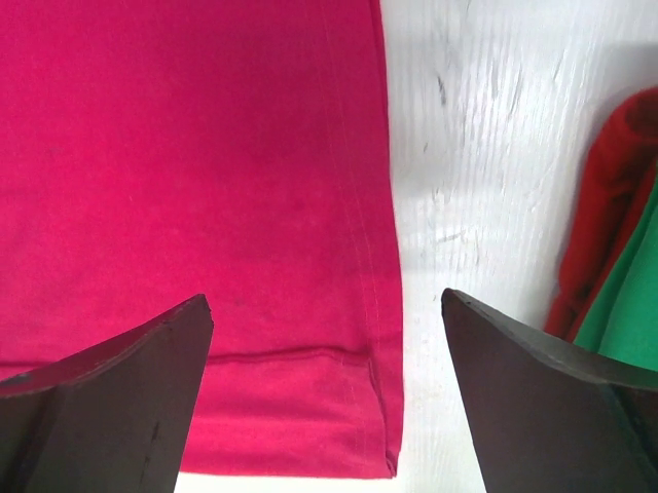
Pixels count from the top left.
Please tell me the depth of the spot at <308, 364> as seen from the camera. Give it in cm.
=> About 23.8 centimeters.
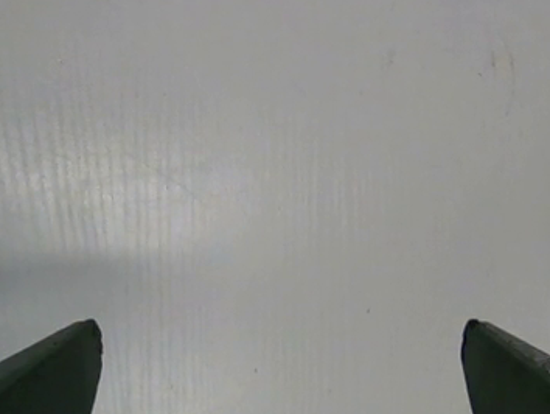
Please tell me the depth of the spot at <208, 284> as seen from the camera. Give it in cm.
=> About 25.8 centimeters.
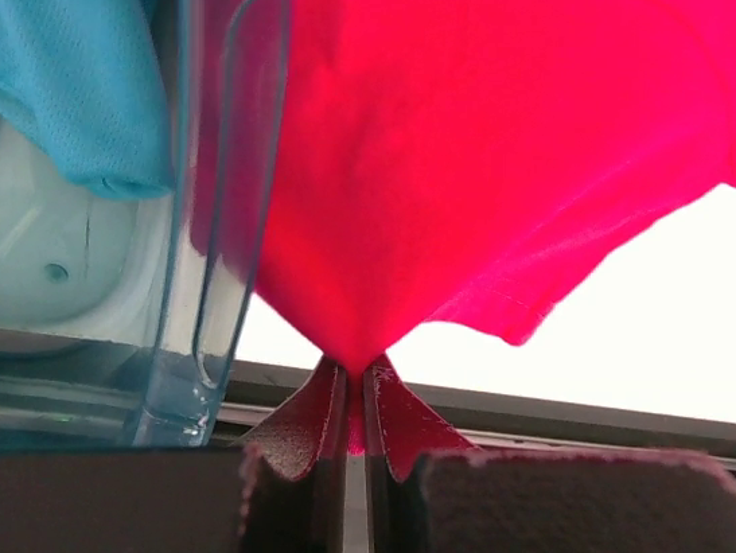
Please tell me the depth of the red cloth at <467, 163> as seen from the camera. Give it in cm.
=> About 17.3 centimeters.
